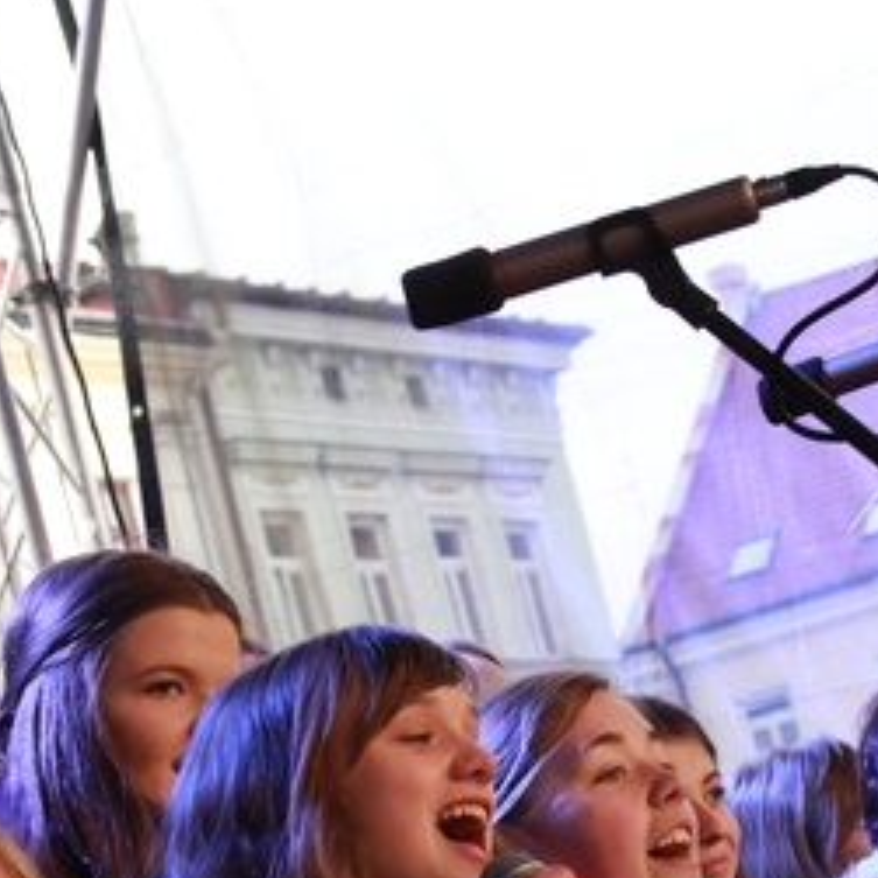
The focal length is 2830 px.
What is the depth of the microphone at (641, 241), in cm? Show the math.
Edges: (404, 305), (843, 171)
Actual size across the line of sight ≈ 40.4 cm
Apparent size = sqrt((843 - 404)^2 + (305 - 171)^2) = 459 px
Depth = focal length * actual size / apparent size = 2830 * 40.4 / 459 = 249.1 cm
